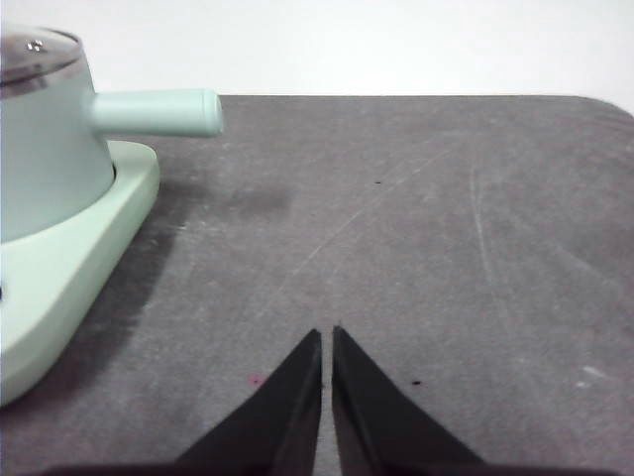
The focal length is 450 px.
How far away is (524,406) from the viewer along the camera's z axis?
0.238 metres

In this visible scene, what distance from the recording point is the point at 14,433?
22.3 cm

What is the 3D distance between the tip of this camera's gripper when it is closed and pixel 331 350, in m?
0.151

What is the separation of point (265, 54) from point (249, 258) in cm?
42.8

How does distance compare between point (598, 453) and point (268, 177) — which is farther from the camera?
point (268, 177)

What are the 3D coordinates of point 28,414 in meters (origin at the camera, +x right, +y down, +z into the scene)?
(-0.154, 0.092, 0.232)

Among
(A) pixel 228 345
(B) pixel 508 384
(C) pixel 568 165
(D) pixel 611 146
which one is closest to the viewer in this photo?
(B) pixel 508 384

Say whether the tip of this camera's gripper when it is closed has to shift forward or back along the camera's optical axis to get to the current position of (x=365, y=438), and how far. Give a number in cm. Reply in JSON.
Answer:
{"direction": "back", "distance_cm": 4.8}

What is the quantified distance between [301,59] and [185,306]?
48.4cm

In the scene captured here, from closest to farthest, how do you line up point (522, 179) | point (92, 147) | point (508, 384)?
point (508, 384), point (92, 147), point (522, 179)

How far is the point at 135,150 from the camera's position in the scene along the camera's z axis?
1.205 feet

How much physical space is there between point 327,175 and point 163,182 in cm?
16.4

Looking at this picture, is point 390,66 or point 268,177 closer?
point 268,177

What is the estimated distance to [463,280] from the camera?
325 mm

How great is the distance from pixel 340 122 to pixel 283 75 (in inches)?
5.95

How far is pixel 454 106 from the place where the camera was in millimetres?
650

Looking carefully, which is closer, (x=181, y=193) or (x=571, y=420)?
(x=571, y=420)

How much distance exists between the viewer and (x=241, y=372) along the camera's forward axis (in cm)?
25.5

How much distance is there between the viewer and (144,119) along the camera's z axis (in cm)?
28.7

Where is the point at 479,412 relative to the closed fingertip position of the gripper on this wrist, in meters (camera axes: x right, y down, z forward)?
(0.080, 0.062, 0.112)

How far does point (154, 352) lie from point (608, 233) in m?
0.363

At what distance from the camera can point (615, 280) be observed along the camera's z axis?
326mm

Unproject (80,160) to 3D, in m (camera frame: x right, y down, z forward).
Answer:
(-0.155, -0.048, 0.284)

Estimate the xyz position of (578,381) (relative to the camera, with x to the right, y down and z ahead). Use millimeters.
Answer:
(142, 81, 252)

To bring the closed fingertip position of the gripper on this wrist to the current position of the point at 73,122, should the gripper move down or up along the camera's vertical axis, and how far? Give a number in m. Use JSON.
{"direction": "up", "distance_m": 0.099}

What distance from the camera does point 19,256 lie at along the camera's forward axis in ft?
0.831
